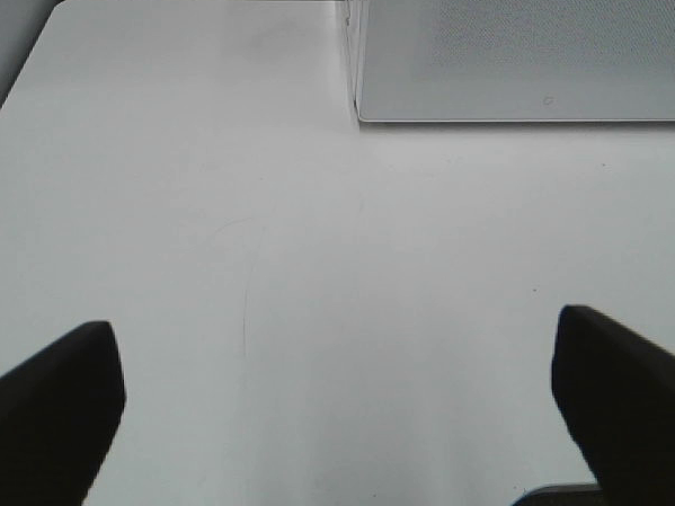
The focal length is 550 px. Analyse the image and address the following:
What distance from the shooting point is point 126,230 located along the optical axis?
456 millimetres

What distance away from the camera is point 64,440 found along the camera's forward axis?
0.328 ft

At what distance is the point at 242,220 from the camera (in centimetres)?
46.5

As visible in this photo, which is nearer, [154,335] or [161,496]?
[161,496]

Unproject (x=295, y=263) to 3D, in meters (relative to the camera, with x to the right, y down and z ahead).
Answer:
(-0.033, 0.008, 0.439)

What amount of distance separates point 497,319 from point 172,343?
0.764ft

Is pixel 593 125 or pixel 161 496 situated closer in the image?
pixel 161 496

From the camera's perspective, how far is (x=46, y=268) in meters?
0.43

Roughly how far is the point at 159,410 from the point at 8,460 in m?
0.29

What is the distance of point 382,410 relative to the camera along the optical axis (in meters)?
0.37

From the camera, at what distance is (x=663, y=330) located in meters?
0.41

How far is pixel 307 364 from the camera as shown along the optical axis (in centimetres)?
38.5

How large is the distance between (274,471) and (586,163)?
15.01 inches

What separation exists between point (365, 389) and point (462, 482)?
0.263 feet

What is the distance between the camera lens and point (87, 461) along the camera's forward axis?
0.355 feet

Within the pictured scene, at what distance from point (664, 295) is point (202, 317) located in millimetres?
345

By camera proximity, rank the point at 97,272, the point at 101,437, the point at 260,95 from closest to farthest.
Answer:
1. the point at 101,437
2. the point at 97,272
3. the point at 260,95

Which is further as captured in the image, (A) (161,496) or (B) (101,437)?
(A) (161,496)

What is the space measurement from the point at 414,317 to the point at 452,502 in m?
0.12

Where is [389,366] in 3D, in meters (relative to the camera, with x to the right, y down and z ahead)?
(0.036, 0.078, 0.385)

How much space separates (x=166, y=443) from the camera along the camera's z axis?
351mm

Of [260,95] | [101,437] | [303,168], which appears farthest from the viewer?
[260,95]

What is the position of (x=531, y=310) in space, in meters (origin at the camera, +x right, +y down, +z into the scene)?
(0.143, 0.042, 0.414)
